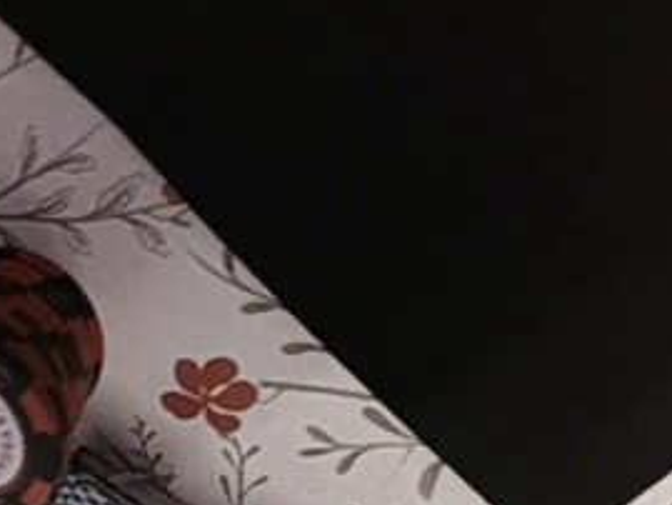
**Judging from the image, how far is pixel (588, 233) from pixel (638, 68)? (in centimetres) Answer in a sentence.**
In the real scene, pixel (588, 233) and pixel (638, 68) are separated by 3.0cm, point to point.

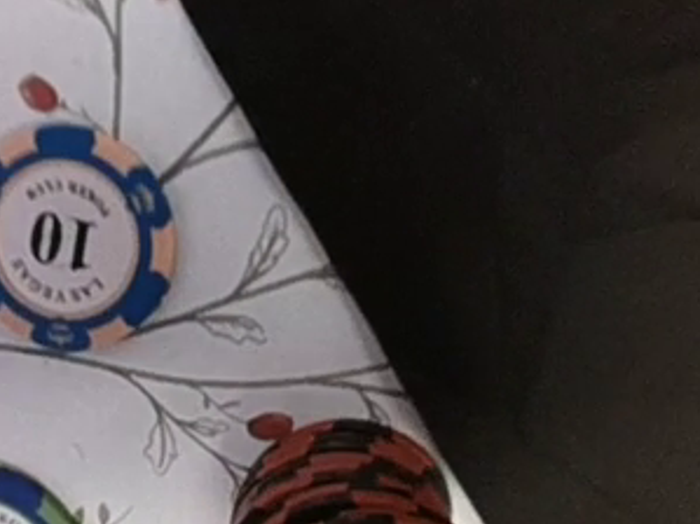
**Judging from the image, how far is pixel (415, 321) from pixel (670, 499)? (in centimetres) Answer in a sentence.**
In the real scene, pixel (415, 321) and pixel (670, 499) are separated by 6.4cm, point to point.

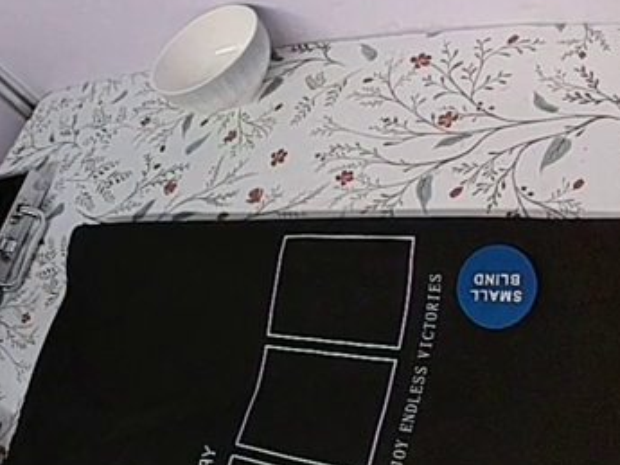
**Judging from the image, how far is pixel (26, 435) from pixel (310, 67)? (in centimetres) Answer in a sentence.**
In the real scene, pixel (26, 435) and pixel (310, 67) are separated by 42.3cm, point to point.

